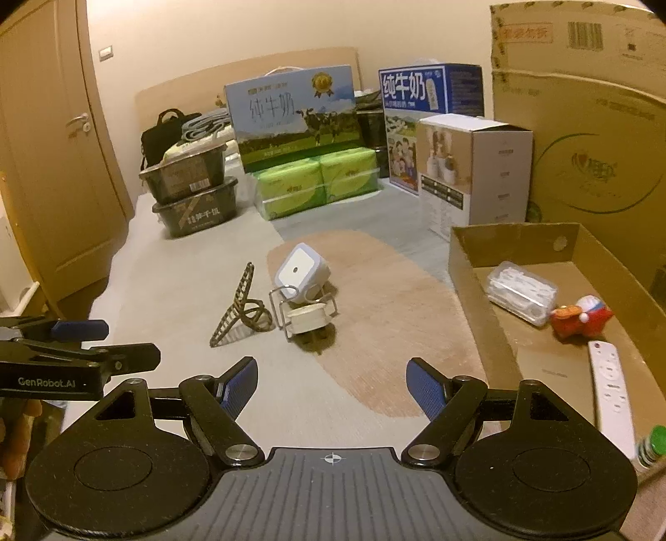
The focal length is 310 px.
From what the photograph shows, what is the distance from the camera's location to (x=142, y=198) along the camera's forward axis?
1.055 metres

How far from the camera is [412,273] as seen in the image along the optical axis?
0.401m

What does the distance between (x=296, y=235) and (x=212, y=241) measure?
0.178 m

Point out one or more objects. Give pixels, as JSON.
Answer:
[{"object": "white remote", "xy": [610, 387]}, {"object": "clear plastic case", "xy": [520, 291]}]

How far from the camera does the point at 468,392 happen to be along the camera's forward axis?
3.20 inches

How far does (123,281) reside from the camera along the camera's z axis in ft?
1.687

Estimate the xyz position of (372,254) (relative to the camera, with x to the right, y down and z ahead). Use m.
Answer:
(0.061, -0.049, 0.451)

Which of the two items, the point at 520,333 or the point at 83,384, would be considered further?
the point at 520,333

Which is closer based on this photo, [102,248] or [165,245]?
[165,245]

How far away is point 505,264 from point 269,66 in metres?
1.668

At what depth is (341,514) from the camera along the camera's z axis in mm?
41

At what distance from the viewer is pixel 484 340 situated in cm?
25.8

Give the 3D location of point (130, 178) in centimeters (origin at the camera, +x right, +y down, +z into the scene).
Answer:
(-113.0, -62.0, 141.0)

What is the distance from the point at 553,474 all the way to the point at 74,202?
2.039 m

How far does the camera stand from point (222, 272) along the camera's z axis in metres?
0.473

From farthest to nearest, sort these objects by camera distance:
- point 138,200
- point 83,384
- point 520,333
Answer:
point 138,200 > point 520,333 > point 83,384

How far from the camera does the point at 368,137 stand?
682mm

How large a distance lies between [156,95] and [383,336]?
5.546ft
